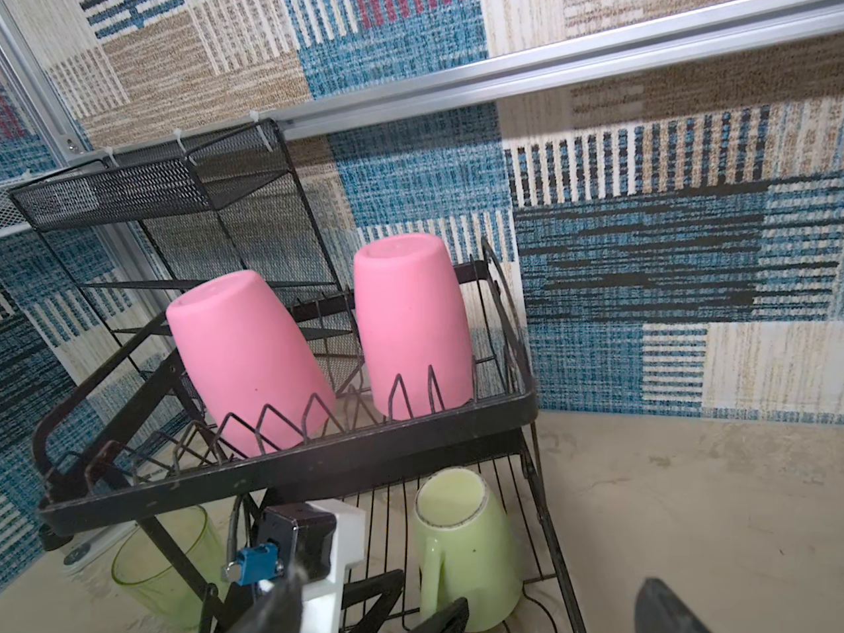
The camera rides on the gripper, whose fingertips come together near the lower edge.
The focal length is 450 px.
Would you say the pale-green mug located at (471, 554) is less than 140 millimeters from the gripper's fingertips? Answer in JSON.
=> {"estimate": false}
